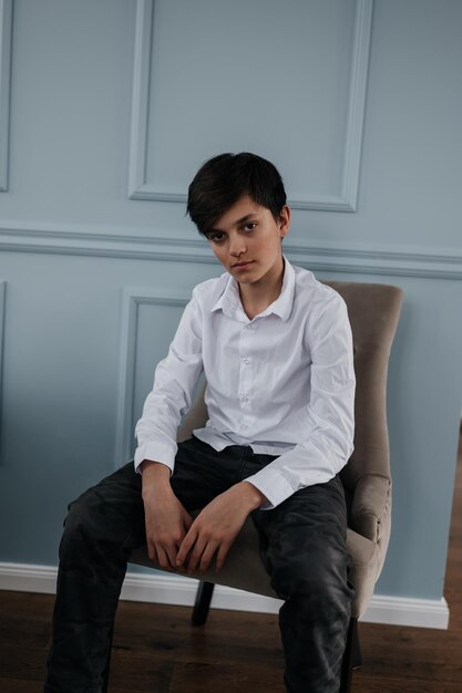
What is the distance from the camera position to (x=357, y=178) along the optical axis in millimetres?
1765

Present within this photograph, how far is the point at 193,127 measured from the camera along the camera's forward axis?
70.2 inches

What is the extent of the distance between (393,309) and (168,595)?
3.03 feet

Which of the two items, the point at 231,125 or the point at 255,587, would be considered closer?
the point at 255,587

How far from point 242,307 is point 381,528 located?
0.50 m

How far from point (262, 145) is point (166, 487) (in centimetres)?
85

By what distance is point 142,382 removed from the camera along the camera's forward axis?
1905mm

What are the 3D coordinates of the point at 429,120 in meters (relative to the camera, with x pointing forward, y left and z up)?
(1.75, -0.45, 0.52)

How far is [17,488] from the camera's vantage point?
6.42 ft

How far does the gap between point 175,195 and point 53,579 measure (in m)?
1.02

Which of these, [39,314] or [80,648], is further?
[39,314]

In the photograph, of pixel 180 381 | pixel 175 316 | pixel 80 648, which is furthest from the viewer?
pixel 175 316

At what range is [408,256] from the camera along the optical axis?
5.86ft

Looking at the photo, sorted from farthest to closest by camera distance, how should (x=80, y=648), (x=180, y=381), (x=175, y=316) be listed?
(x=175, y=316) → (x=180, y=381) → (x=80, y=648)

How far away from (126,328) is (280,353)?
0.52m

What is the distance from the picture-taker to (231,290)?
60.1 inches

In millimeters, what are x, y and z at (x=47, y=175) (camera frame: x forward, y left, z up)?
(1820, 438, 408)

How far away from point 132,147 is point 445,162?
727 millimetres

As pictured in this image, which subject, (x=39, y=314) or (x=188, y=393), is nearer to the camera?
(x=188, y=393)

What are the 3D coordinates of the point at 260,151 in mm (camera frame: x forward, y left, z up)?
(1780, -70, 456)

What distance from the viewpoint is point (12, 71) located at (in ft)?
5.88

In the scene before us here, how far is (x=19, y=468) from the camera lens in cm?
195

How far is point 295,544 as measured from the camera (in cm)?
122
